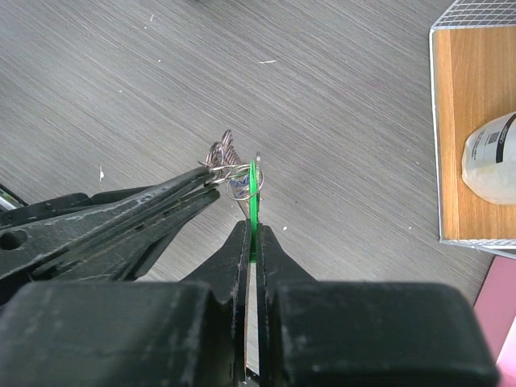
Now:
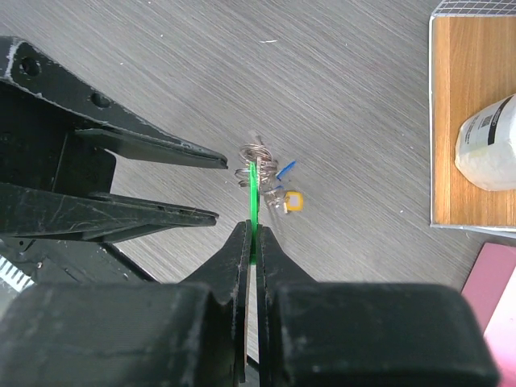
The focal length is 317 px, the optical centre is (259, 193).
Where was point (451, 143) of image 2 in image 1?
[457, 158]
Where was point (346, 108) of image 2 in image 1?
[349, 126]
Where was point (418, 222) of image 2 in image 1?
[427, 238]
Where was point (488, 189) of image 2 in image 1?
[497, 203]
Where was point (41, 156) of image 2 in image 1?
moved
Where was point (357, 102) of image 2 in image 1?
[360, 120]
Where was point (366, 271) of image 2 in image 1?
hidden
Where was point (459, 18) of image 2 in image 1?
[460, 30]
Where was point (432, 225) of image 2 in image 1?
[442, 241]
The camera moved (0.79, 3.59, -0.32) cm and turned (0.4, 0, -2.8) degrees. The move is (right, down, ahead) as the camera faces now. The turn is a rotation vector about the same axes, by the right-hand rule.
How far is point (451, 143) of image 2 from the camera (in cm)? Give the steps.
Same point in image 1: (457, 158)
Lens distortion: small
Corrected for the turn = (457, 158) rotated by (-0.4, 0, 2.8) degrees = (458, 170)
Disparity in y = 170 - 143 = 27 px
Pixels from centre = 170 - 193 = -23 px
Depth = (focal length * move down - pixels from centre * move ahead) / disparity = (317 * 3.59 - (-23) * (-0.32)) / 27 = (1138.03 - 7.36) / 27 = 1130.67 / 27 = 41.9 cm
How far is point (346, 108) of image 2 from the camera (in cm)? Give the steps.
Same point in image 1: (349, 126)
Lens distortion: small
Corrected for the turn = (349, 126) rotated by (-0.4, 0, 2.8) degrees = (352, 133)
Disparity in y = 133 - 108 = 25 px
Pixels from centre = 133 - 193 = -60 px
Depth = (focal length * move down - pixels from centre * move ahead) / disparity = (317 * 3.59 - (-60) * (-0.32)) / 25 = (1138.03 - 19.2) / 25 = 1118.83 / 25 = 44.8 cm
